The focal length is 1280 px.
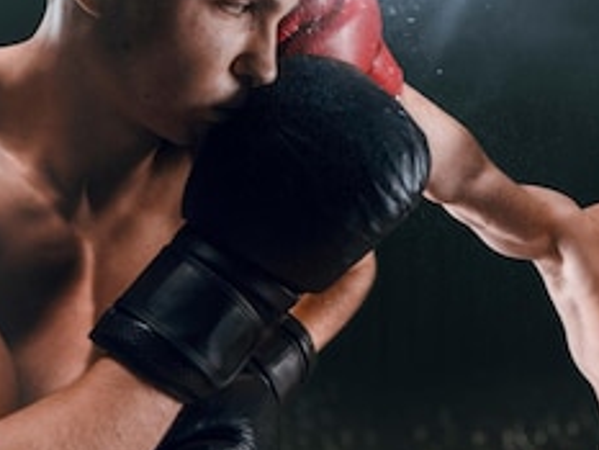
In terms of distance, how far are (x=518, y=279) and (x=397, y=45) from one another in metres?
1.26

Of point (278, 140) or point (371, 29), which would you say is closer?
point (278, 140)

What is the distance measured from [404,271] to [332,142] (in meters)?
4.65

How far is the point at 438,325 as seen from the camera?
19.1 ft

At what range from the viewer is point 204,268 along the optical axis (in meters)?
1.11

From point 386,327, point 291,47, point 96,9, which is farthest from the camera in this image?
point 386,327

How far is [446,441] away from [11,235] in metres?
4.75

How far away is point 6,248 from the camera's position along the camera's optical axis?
1.23m

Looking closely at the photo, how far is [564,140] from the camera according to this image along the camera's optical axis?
5854mm

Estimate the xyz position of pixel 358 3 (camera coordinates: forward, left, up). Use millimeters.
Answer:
(1615, -75, 277)

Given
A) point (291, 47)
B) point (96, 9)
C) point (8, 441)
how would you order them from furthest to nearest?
point (291, 47) → point (96, 9) → point (8, 441)

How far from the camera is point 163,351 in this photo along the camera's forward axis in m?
1.07

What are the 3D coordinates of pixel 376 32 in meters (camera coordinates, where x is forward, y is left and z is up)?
(1.65, -0.10, 0.25)

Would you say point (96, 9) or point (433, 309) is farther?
point (433, 309)

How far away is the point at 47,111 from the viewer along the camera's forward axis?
4.30ft

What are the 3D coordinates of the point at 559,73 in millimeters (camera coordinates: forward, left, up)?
(5909, -1213, 712)

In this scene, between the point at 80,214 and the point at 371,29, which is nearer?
the point at 80,214

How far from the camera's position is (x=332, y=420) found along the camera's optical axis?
557cm

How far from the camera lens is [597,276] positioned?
2.49 metres

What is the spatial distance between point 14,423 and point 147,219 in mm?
383

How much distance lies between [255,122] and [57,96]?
0.23 m

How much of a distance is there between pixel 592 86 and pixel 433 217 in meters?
0.96

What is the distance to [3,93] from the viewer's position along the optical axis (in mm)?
1292
